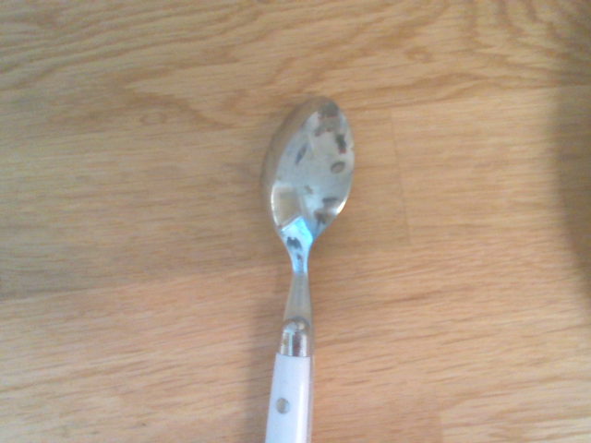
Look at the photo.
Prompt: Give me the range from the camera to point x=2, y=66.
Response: 20.3 cm

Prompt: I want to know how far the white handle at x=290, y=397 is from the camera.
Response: 18.8 cm

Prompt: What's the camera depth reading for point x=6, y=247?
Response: 19.9 cm

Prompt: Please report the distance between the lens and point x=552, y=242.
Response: 20.7 cm

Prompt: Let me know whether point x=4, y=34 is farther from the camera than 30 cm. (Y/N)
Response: N

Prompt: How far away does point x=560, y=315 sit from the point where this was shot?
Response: 20.6 cm

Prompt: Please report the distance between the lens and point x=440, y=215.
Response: 20.6 cm

